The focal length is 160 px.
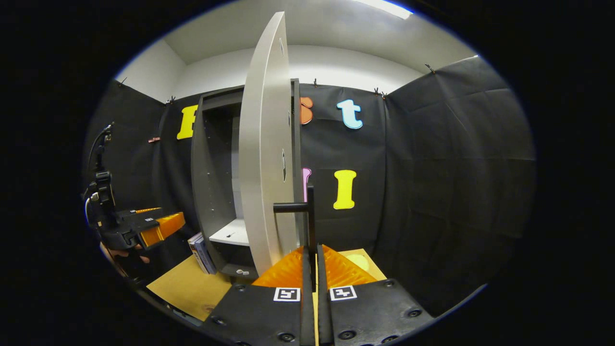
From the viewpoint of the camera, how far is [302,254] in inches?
4.36

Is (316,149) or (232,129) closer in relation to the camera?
(232,129)

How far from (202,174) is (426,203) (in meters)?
1.027

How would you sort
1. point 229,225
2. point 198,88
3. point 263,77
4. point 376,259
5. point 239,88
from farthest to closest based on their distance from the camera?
point 376,259 → point 198,88 → point 229,225 → point 239,88 → point 263,77

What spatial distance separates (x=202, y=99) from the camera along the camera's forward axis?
1.230ft

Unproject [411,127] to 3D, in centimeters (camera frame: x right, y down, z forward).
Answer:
(59.4, -32.2, 70.9)

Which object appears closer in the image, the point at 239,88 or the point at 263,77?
the point at 263,77

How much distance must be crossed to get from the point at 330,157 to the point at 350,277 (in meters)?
0.910

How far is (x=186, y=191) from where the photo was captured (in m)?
0.754

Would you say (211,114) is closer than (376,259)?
Yes

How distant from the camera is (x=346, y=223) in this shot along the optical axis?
1.033m

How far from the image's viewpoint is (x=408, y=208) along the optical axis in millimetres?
776

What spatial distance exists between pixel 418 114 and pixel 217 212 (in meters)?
1.118

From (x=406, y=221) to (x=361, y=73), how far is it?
126.9cm

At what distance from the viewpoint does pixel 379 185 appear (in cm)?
102.5

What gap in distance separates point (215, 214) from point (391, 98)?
1.234 meters

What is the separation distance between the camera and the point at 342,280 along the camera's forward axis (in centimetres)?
7.0

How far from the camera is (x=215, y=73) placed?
2.512ft

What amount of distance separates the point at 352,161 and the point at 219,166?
78.4 cm

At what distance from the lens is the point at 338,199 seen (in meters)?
1.002

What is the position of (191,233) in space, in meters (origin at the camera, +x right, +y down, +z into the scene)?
(-0.788, 0.432, 0.760)

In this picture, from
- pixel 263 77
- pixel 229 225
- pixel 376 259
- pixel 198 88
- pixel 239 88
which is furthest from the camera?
pixel 376 259

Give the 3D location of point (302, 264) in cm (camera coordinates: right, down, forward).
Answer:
(-0.4, 6.9, 9.2)
